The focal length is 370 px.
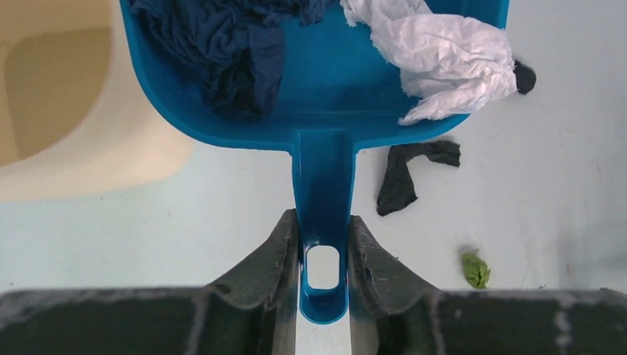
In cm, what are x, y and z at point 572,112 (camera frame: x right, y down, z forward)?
(35.5, -8.9, 48.0)

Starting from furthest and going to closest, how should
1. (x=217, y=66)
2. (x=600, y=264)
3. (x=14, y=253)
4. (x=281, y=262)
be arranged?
(x=600, y=264) → (x=14, y=253) → (x=217, y=66) → (x=281, y=262)

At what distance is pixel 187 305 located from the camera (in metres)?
0.034

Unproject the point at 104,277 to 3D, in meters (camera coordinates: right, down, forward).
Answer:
(-0.216, 0.104, 0.388)

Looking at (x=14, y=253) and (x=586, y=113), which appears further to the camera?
(x=586, y=113)

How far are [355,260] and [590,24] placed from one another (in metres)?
0.593

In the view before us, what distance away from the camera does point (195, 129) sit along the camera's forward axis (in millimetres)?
117

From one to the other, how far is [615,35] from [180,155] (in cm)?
60.5

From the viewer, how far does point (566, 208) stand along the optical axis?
471 mm

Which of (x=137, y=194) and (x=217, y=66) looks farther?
(x=137, y=194)

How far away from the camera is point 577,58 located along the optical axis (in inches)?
19.11

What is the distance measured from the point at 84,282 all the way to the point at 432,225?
1.272ft

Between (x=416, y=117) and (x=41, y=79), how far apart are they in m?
0.416

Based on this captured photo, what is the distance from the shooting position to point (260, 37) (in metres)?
0.118

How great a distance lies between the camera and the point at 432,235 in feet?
1.448

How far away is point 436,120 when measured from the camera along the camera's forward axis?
0.121 metres

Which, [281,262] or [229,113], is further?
[229,113]

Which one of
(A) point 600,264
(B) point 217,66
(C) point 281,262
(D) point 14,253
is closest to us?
(C) point 281,262

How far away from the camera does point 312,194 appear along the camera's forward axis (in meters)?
0.127

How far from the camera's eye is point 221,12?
113 mm

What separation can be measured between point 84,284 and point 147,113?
259 mm

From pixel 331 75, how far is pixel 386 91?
2.1cm

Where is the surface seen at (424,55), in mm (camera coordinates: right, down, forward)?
(35, -38, 114)
